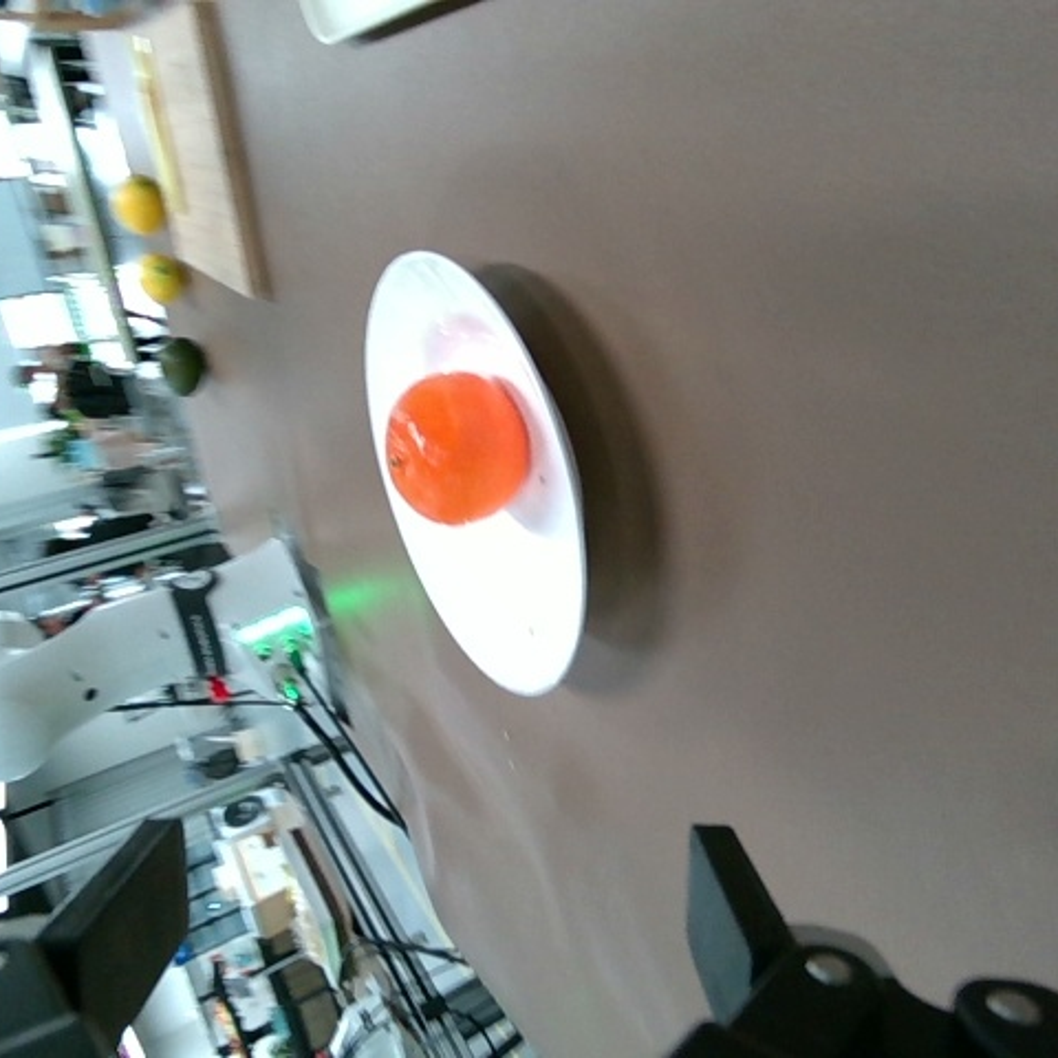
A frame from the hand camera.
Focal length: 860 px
Question: Does the orange at (459, 441) stay within the width that fits between gripper fingers opened to 0.04 metres?
Answer: No.

Question: How must the orange at (459, 441) translate in the camera frame (left/right, up/down, forward/back) to arrive where the white plate at (503, 574) is?
Answer: 0.020 metres to the right, 0.063 metres down and 0.069 metres forward.

